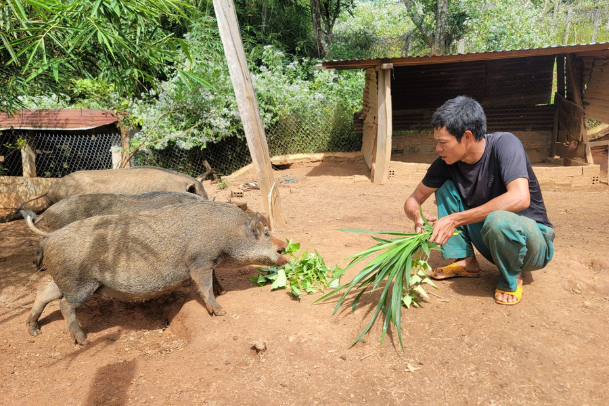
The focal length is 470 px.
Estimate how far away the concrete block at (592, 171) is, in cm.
864.8
